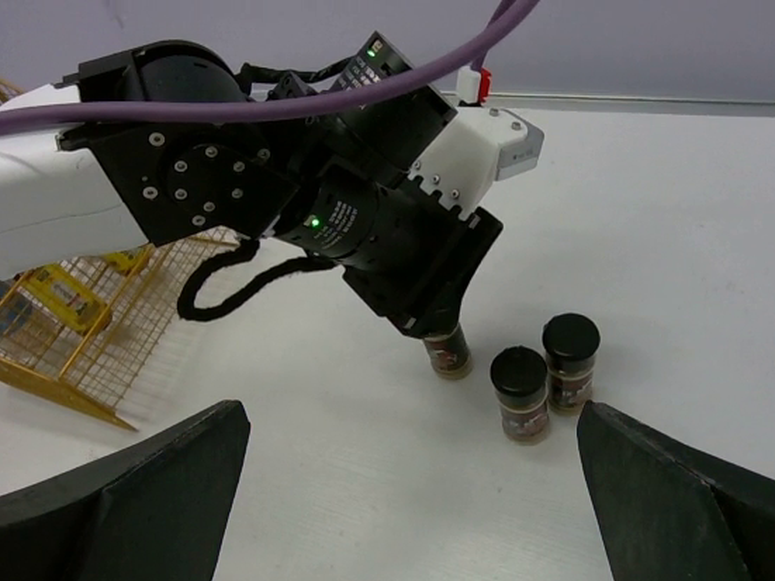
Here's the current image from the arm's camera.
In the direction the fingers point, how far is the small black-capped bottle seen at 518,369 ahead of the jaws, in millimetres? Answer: 161 mm
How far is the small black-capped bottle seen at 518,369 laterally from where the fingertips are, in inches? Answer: Right: 3.0 in
